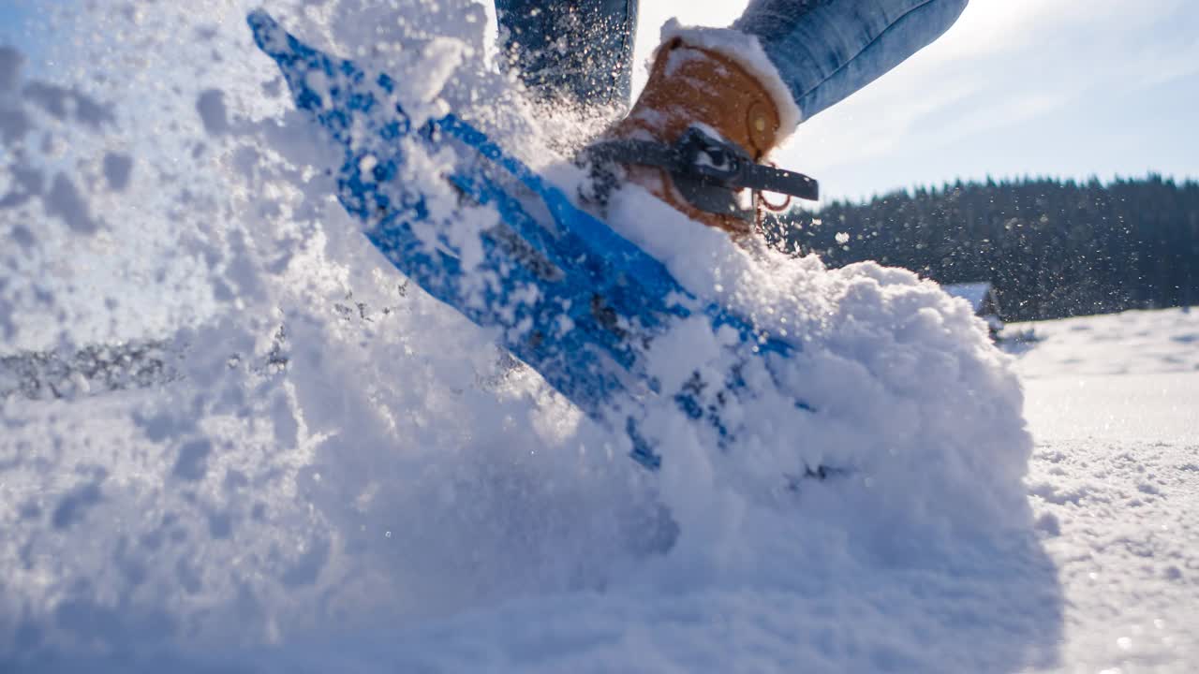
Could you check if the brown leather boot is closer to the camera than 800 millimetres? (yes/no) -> Yes.
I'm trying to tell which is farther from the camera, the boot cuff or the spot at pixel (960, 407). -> The farther one is the boot cuff.
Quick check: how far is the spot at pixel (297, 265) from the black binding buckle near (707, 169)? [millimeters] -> Estimated: 306 millimetres.
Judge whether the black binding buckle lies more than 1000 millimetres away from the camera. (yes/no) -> No.
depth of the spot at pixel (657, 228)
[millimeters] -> I'd estimate 548 millimetres.
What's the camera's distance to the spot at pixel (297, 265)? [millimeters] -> Looks like 522 millimetres.
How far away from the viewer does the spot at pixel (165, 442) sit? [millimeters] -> The camera is 457 millimetres from the spot at pixel (165, 442).
